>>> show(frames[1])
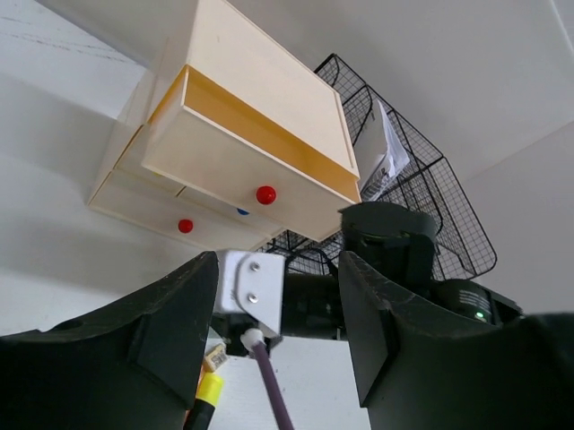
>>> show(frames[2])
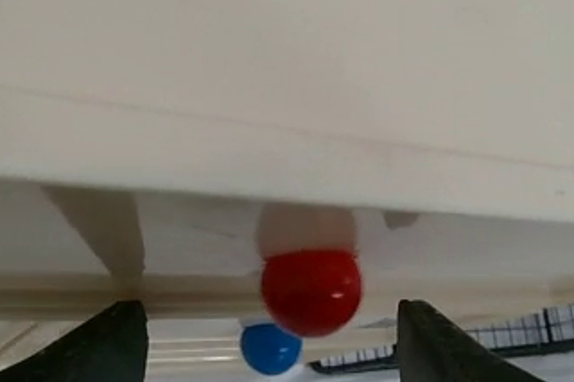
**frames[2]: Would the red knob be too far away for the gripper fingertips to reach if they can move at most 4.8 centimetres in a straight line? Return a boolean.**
False

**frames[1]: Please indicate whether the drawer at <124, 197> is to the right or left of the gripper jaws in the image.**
Left.

